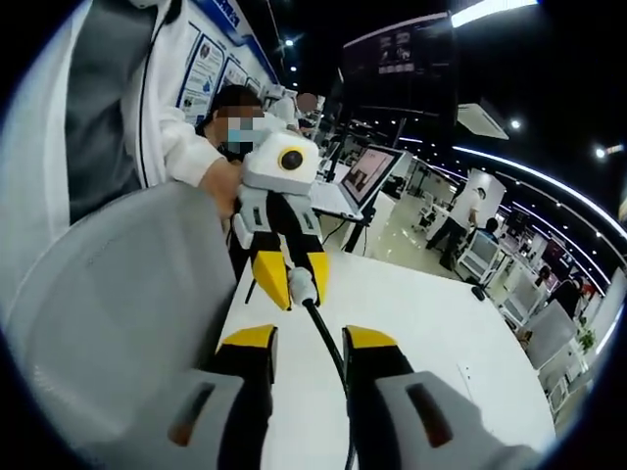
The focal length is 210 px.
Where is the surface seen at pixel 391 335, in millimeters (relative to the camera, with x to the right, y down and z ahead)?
(189, 238, 426)

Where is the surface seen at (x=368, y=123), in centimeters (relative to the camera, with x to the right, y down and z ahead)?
(143.2, -284.0, 454.6)

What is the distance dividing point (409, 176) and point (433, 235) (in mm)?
2399

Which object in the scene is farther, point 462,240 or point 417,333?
point 462,240

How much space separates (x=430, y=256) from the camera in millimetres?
3219

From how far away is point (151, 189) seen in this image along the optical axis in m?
0.208

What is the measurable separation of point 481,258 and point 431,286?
208.0 cm

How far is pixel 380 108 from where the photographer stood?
1.931 ft

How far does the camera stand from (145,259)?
0.649 ft

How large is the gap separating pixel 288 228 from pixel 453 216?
372.4cm

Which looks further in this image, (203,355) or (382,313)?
(382,313)

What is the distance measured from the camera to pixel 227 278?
405 mm

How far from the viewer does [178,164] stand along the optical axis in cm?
24.8

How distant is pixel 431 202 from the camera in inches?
155.73

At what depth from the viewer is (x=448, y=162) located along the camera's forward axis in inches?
178.90

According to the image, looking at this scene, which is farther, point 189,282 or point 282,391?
point 189,282

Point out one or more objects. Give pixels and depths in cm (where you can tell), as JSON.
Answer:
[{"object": "cable", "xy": [325, 341]}, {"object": "gland", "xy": [301, 286], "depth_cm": 15.2}]

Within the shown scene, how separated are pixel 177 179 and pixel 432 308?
0.752 m
